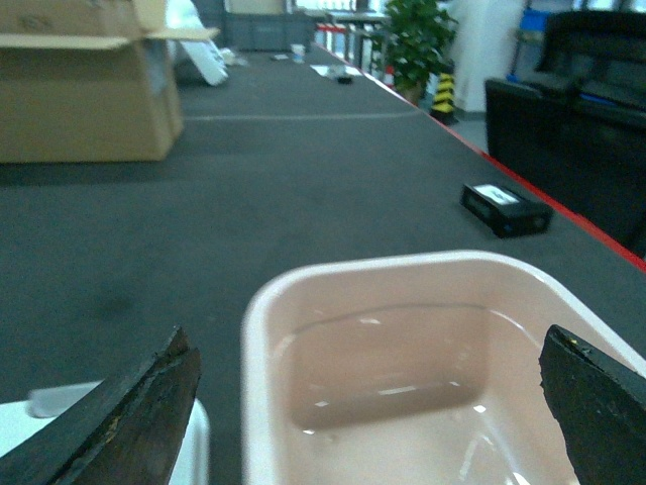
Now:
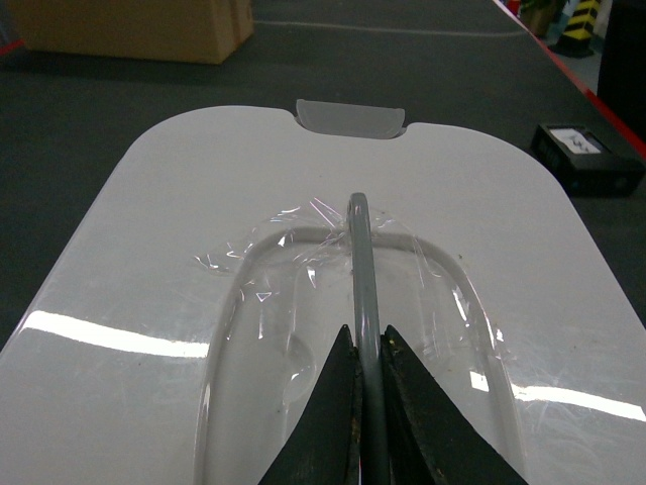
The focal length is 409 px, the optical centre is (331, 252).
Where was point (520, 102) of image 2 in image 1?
[437, 167]
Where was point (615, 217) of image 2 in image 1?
[544, 249]
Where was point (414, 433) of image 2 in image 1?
on the gripper
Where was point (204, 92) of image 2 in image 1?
[155, 187]
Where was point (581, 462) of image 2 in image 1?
out of view
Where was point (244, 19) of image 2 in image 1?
[174, 117]
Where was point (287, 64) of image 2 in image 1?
[226, 154]
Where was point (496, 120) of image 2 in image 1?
[424, 184]
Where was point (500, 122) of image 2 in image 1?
[428, 185]
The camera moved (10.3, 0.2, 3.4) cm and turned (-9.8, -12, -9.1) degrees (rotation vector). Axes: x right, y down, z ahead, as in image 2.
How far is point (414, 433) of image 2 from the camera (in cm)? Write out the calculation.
In image 1: it moves with the camera, so can't triangulate
Depth: about 6.6 cm
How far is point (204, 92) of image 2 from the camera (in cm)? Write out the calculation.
In image 1: (155, 187)
Lens distortion: small
Corrected for the turn = (155, 187) rotated by (9.8, 12, 9.1) degrees = (261, 99)
Parallax in x = 261 - 204 = 57 px
Pixels from centre = 261 - 331 = -70 px
Depth = (focal length * move right - pixels from centre * move ahead) / parallax = (409 * 10.3 - (-70) * 3.4) / 57 = (4212.7 - (-238)) / 57 = 4450.7 / 57 = 78.1 cm
